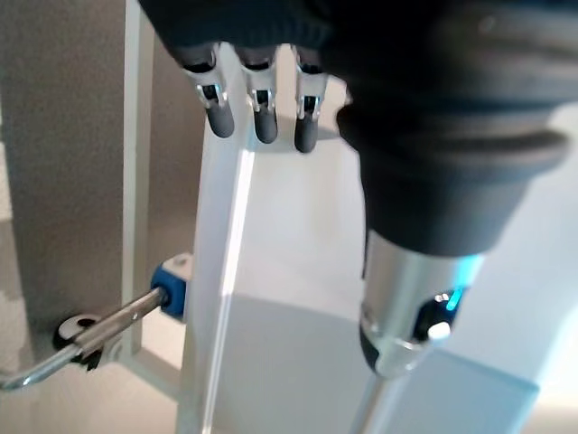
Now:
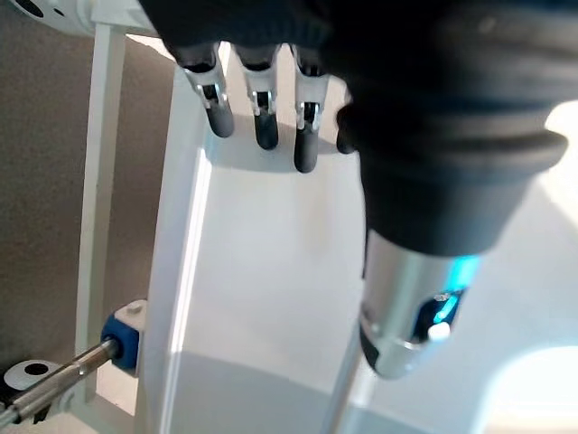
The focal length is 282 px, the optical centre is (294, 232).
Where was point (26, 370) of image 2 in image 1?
[77, 324]
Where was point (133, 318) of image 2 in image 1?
[179, 269]
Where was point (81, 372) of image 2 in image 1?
[134, 316]
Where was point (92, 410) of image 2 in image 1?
[139, 361]
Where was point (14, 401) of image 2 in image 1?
[76, 339]
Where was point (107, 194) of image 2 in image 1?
[145, 156]
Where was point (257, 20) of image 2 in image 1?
on the gripper
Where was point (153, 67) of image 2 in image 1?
hidden
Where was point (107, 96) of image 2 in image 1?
[142, 55]
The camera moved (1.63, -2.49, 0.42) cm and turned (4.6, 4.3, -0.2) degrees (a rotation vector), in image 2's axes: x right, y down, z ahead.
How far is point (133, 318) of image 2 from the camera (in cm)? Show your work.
Match in image 1: (179, 269)
Lens distortion: small
Without the rotation = (179, 269) rotated by (-4.6, -4.3, 0.2) degrees = (151, 294)
Parallax in y = 294 − 318 = -24 px
Pixels from centre = 294 − 232 = 62 px
Depth = (focal length × move down − pixels from centre × move ahead) / parallax = (282 × (-2.49) − 62 × 0.42) / (-24) = (-702.18 − 26.04) / (-24) = -728.22 / (-24) = 30.3 cm
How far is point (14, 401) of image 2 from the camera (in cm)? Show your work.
Match in image 1: (76, 339)
Lens distortion: too large to triangulate
Depth by eye ≈ 22.6 cm
